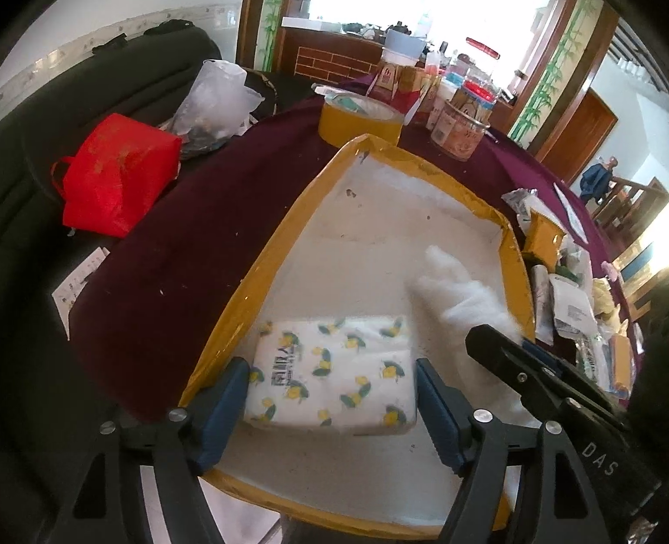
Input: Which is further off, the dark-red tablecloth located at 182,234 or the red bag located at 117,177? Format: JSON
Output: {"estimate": "red bag"}
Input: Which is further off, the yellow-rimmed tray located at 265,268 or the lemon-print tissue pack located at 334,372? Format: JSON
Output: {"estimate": "yellow-rimmed tray"}
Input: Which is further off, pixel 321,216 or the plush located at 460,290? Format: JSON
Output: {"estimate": "pixel 321,216"}
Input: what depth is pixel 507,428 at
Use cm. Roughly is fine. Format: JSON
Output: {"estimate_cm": 6}
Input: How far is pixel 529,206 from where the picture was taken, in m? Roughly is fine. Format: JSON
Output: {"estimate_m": 0.35}
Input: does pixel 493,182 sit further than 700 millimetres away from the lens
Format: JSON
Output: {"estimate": false}
